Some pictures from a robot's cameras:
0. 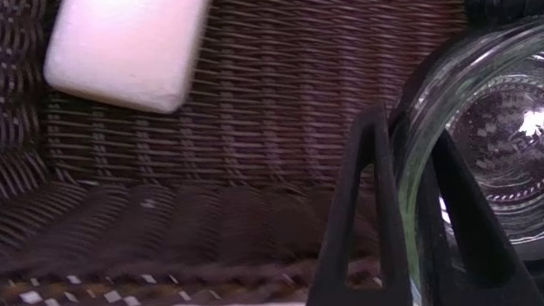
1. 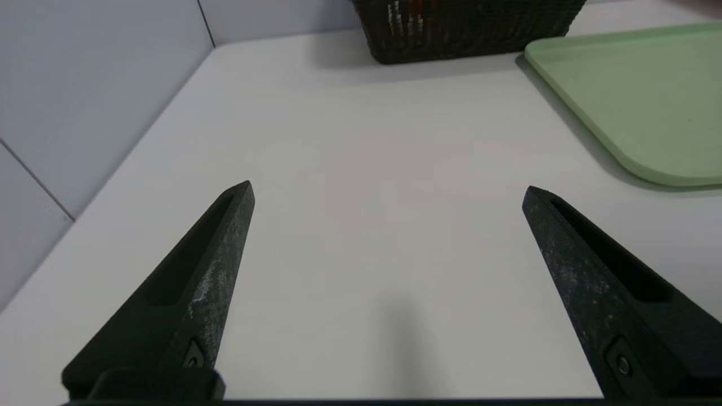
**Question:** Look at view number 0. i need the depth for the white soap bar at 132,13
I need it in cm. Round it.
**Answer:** 25

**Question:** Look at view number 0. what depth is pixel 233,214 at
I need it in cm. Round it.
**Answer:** 24

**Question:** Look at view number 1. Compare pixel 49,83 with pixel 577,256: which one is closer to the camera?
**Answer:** pixel 577,256

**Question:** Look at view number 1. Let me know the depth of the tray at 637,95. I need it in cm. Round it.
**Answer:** 34

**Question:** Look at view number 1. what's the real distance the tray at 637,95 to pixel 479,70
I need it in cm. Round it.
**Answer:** 15

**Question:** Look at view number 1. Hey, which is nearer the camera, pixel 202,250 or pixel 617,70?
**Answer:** pixel 202,250

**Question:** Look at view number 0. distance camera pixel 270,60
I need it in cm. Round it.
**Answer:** 29

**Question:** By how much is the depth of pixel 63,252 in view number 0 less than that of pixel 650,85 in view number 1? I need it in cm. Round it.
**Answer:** 15

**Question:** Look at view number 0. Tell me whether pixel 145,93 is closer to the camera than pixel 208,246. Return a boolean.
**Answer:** False

